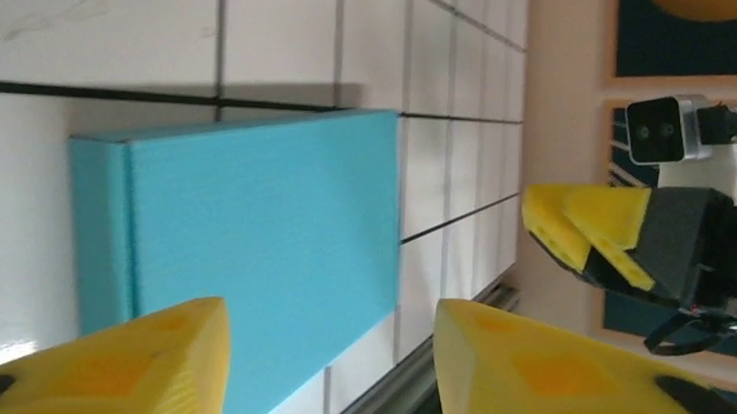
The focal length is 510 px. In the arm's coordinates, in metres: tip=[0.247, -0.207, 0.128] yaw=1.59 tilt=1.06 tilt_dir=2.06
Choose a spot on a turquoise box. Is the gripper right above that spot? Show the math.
Turquoise box: at (270, 216)
Spot straight below the gripper: (3, 235)
Error right in the image ~ 0.095 m
Error up in the image ~ -0.007 m (measured parallel to the ground, though from here the point appears above the landing spot)
Image right, in the arm's axes = (cos(yaw), sin(yaw)) = (cos(1.59), sin(1.59)) = (-0.019, 1.000)
Image up, in the arm's axes = (-sin(yaw), cos(yaw)) = (-1.000, -0.019)
Move = error right * image right + error up * image up = 0.095 * (-0.019, 1.000) + (-0.007) * (-1.000, -0.019) = (0.005, 0.095) m
Target = tip + move = (0.247, -0.207) + (0.005, 0.095) = (0.252, -0.112) m
Distance to move = sqrt(0.005**2 + 0.095**2) = 0.095 m
Lined up (within 0.02 m)? 0.095 >= 0.02, so no
